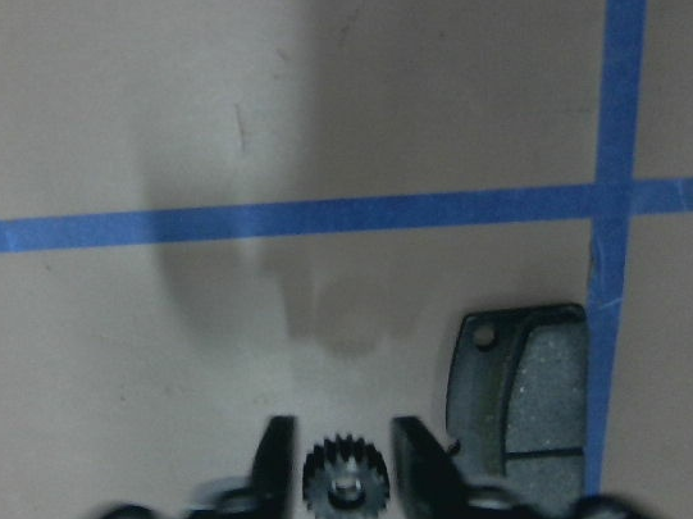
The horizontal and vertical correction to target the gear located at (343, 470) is 0.000 m left and 0.005 m down.
